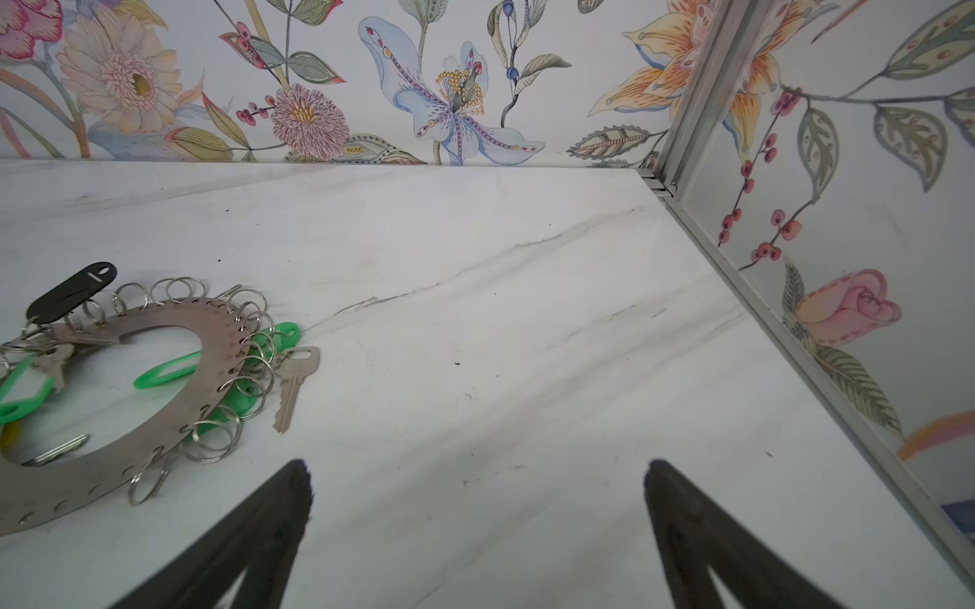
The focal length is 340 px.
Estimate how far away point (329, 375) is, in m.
0.21
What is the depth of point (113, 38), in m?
0.36
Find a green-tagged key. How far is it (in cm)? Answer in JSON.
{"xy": [181, 366], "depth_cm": 20.9}
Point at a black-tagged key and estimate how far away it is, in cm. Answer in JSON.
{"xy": [96, 275], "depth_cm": 23.0}
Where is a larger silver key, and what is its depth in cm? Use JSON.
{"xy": [299, 366], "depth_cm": 21.6}
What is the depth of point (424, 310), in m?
0.25
